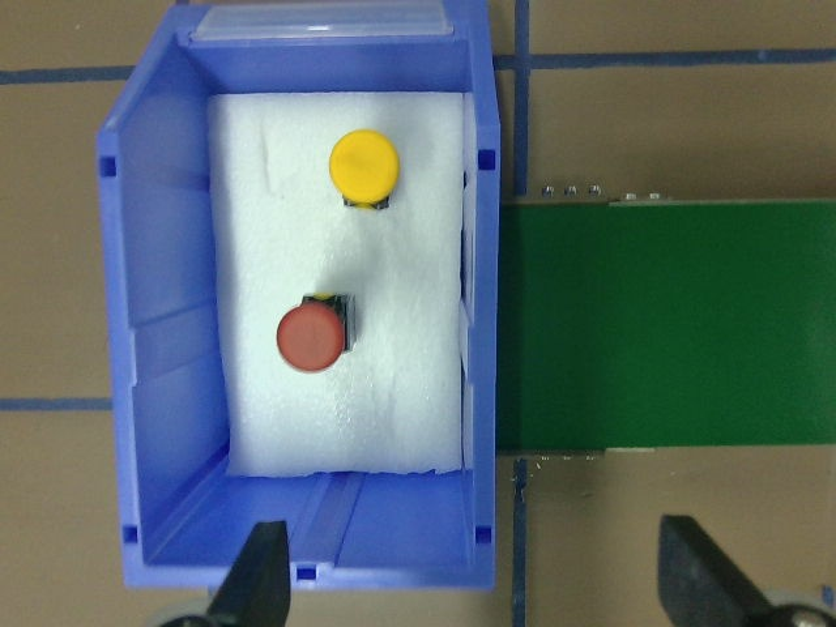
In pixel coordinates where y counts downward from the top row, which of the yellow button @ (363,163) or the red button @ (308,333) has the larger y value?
The red button
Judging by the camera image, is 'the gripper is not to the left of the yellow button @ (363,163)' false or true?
True
